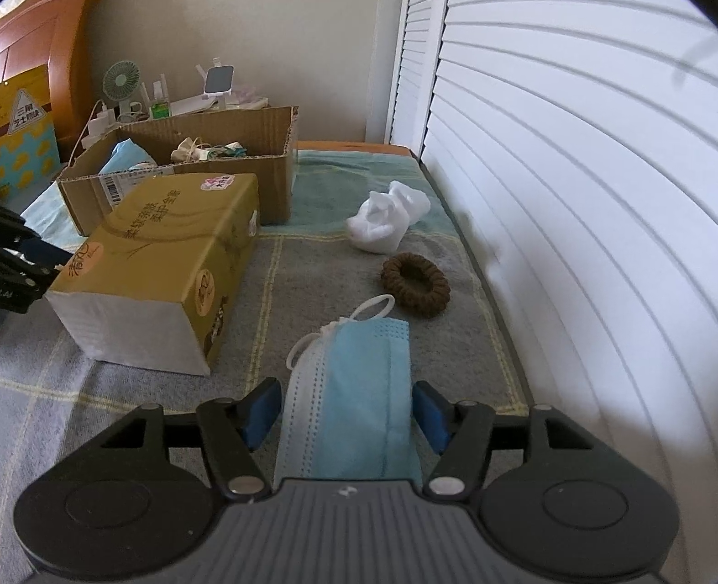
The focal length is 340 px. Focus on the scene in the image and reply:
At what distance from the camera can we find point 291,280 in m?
0.228

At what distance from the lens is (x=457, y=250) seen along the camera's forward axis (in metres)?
0.267

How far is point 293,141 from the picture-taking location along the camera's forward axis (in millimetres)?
286

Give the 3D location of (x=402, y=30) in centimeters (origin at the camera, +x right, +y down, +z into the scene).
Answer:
(11.4, -65.8, 66.8)

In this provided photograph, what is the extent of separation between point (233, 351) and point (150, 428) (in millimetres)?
118

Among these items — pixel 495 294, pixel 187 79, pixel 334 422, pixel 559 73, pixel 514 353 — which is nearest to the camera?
pixel 334 422

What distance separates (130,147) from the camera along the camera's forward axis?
0.264 meters

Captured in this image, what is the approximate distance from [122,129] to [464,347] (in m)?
0.425

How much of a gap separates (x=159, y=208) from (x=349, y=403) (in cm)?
16.2

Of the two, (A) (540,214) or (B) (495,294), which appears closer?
(A) (540,214)

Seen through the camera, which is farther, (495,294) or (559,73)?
(495,294)

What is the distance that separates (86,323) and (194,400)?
75mm

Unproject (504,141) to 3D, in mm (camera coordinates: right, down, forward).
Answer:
(112, -116, 227)

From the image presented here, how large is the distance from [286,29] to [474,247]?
0.833 metres

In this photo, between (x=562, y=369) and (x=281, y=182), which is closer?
(x=562, y=369)

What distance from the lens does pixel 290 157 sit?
265mm

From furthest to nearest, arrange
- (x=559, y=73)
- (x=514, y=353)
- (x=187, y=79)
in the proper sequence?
(x=187, y=79), (x=514, y=353), (x=559, y=73)

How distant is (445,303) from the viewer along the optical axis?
0.672 feet

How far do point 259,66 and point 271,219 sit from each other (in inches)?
30.29

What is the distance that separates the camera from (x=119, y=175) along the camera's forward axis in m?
0.219

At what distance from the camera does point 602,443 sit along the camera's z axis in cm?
6.2

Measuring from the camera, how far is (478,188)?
0.277 m

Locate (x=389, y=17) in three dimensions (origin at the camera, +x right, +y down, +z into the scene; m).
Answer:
(0.086, -0.720, 0.676)
